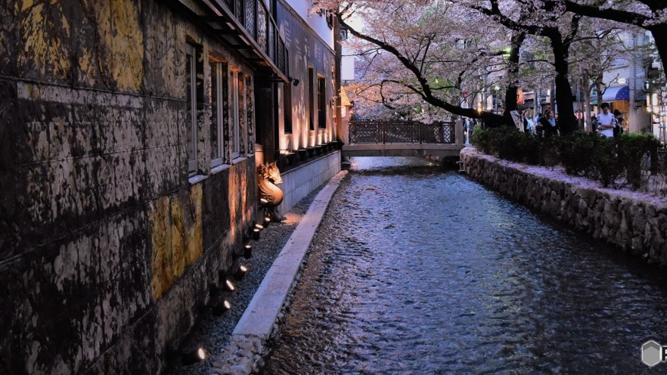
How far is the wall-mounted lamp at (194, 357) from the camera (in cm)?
468.0
